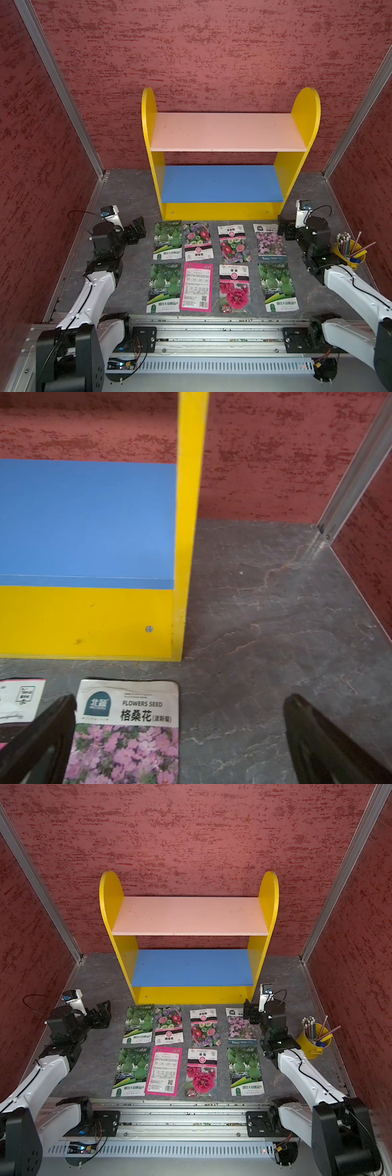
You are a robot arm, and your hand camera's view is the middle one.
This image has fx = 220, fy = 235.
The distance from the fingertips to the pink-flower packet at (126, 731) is 162 millimeters.
